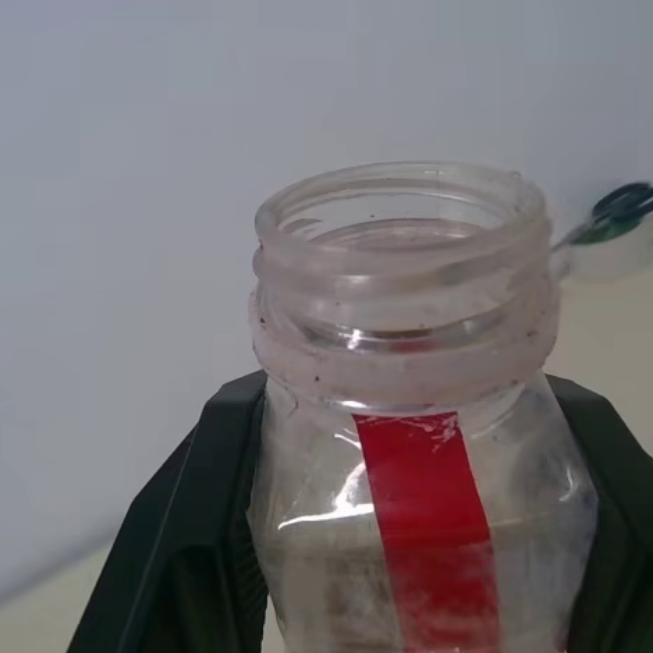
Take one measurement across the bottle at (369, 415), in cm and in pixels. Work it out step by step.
Real size ≈ 3.8 cm
Edges: (265, 415), (561, 415)
Size in the image = 561 - 265 = 296 px
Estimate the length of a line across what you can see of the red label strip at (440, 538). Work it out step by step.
Real size ≈ 1.2 cm
Edges: (385, 550), (487, 528)
Size in the image = √((487 - 385)² + (550 - 528)²) = 104 px
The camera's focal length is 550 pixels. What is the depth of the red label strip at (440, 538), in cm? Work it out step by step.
Distance = focal length · real size / size in the image = 550 · 1.2 / 104 = 6.3 cm
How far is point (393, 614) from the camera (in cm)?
6.6
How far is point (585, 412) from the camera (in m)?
0.07
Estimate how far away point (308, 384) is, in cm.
6.9
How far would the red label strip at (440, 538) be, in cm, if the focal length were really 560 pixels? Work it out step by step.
Distance = focal length · real size / size in the image = 560 · 1.2 / 104 = 6.5 cm
